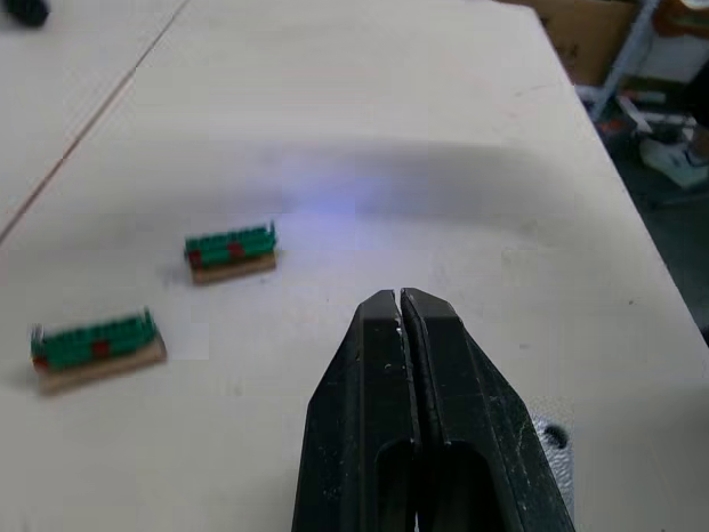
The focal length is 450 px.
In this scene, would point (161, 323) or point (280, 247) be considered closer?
point (161, 323)

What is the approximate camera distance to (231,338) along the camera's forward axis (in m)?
0.218

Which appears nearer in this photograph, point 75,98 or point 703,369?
point 703,369

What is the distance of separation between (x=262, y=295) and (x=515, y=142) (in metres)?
0.241

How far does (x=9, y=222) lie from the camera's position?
0.254 meters

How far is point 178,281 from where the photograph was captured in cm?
23.6

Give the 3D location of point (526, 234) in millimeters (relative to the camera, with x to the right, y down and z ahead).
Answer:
(110, -20, 285)

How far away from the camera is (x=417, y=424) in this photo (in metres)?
0.061

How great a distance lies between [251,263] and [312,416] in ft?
0.613

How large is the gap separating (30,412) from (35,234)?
0.109 m

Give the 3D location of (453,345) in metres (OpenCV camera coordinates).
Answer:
(0.016, 0.013, 0.072)

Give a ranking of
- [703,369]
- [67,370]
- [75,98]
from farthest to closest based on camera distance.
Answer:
[75,98] > [703,369] > [67,370]

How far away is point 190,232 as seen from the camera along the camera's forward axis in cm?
25.9

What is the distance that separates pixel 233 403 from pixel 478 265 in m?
0.155

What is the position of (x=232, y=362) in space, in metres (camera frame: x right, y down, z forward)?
(-0.057, 0.045, 0.209)

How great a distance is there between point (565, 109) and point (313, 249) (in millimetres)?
288

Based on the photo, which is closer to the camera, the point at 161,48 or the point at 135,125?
the point at 135,125

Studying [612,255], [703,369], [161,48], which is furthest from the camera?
[161,48]

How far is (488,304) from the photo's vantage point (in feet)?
0.806

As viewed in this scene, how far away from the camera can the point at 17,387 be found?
0.636 feet

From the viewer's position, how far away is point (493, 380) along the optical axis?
6.9cm

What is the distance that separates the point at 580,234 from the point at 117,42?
1.364 ft

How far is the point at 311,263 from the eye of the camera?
0.253m
